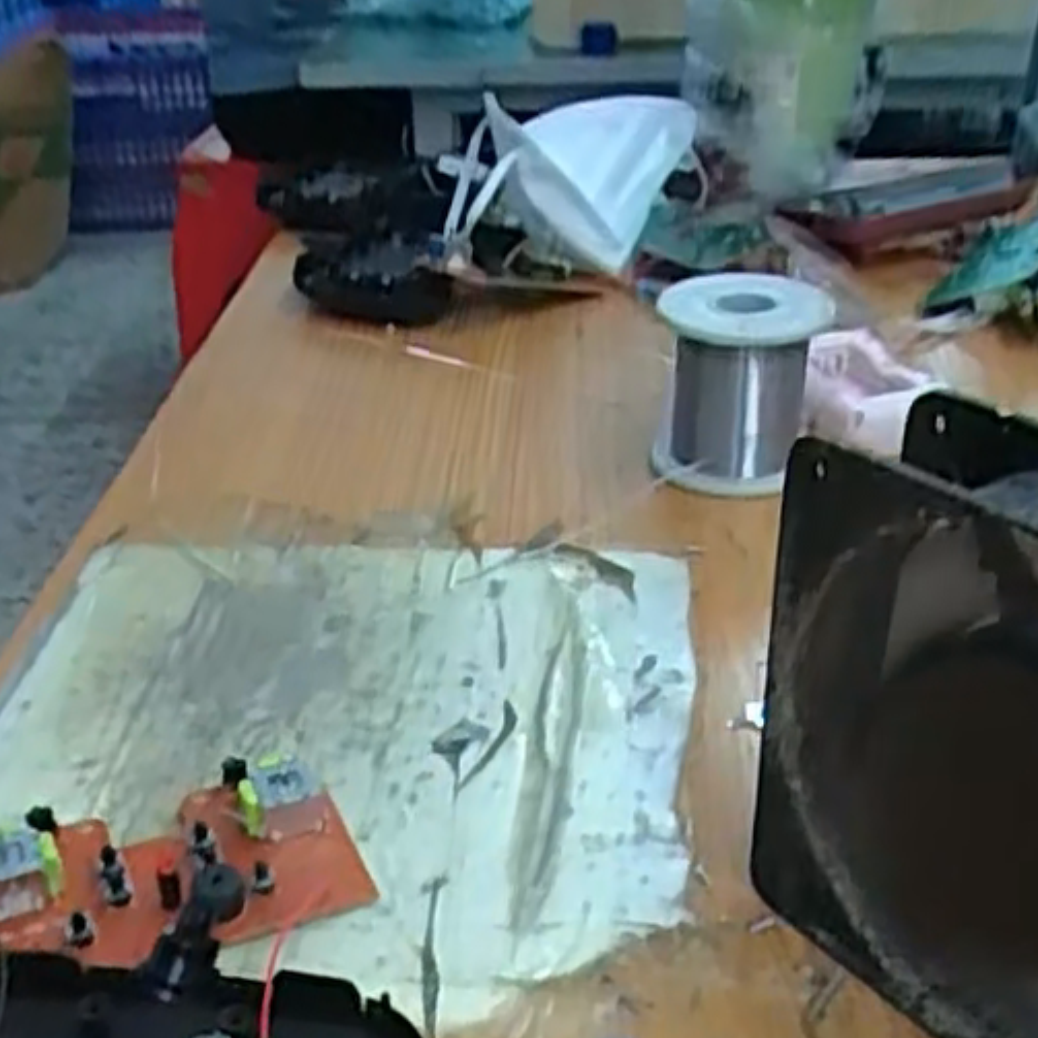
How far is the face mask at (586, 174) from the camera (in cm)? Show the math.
Endpoints: (464, 153), (689, 151)
Physical size ≈ 11.5 cm
Apparent size = √((689 − 464)² + (153 − 151)²) = 225 px
Focal length ≈ 1340 px
Distance = focal length × physical size ÷ apparent size = 1340 × 11.5 ÷ 225 = 68.5 cm
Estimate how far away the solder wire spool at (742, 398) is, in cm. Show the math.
Endpoints: (742, 272), (742, 496)
Physical size ≈ 8.3 cm
Apparent size = 496 − 272 = 224 px
Distance = focal length × physical size ÷ apparent size = 1340 × 8.3 ÷ 224 = 49.7 cm
